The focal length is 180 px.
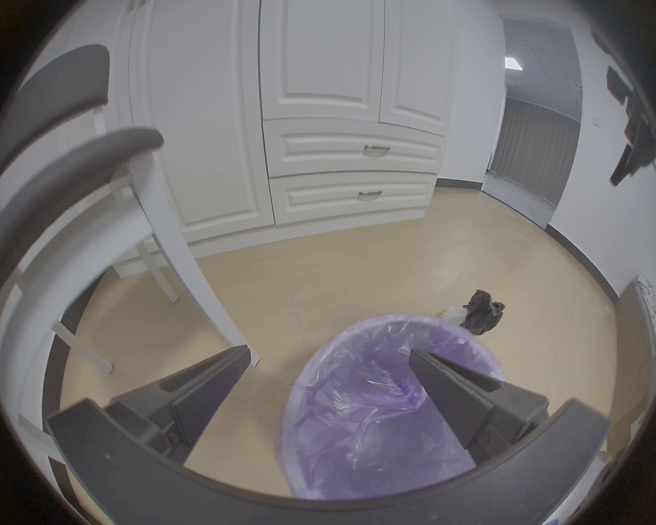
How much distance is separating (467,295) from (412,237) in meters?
0.361

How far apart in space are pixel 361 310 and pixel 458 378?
1.440 feet

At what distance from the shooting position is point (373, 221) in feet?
2.690

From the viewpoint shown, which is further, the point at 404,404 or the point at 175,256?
the point at 404,404

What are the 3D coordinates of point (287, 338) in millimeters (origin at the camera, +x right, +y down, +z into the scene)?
(-96, 186, 411)

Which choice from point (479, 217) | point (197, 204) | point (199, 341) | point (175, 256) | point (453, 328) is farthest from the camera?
point (479, 217)

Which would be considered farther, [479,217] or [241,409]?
[479,217]

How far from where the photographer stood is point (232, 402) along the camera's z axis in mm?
285

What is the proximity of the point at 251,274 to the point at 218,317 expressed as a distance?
1.196ft

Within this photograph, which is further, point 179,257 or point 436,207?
point 436,207

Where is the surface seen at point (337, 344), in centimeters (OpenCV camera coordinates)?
(1.1, 8.0, 16.6)

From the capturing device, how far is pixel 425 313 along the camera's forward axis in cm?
46.3

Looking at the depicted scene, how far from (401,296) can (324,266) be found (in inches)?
10.64

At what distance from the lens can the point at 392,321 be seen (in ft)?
0.610

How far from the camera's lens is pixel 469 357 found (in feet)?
0.501

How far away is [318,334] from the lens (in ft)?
1.381

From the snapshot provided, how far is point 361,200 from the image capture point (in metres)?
0.713

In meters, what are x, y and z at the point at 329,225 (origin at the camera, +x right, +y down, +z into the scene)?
(0.010, -0.166, 0.756)

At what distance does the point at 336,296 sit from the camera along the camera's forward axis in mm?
514

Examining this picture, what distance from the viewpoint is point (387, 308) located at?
1.571 ft

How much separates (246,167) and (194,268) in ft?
1.499

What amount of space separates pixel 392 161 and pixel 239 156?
56.4 centimetres

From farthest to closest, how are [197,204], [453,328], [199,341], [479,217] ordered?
[479,217]
[197,204]
[199,341]
[453,328]
